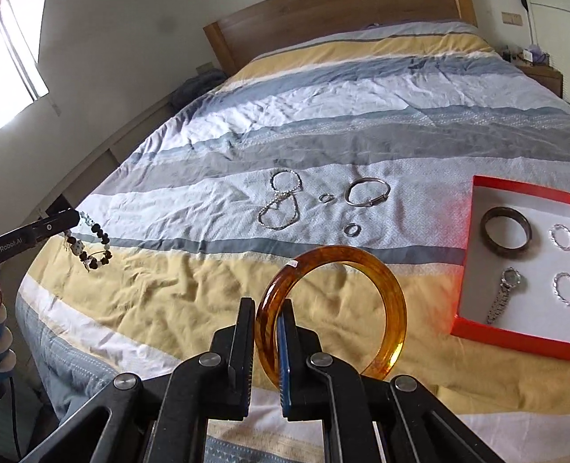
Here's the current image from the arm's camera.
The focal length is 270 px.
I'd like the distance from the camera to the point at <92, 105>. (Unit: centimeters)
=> 127.7 cm.
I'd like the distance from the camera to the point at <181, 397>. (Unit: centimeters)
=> 5.8 cm.
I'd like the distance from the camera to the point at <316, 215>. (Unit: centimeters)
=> 39.3 cm.
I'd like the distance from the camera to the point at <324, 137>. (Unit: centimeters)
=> 56.2 cm.
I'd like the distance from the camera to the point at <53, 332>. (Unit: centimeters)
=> 36.7 cm.
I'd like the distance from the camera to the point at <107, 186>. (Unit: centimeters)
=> 83.5 cm.
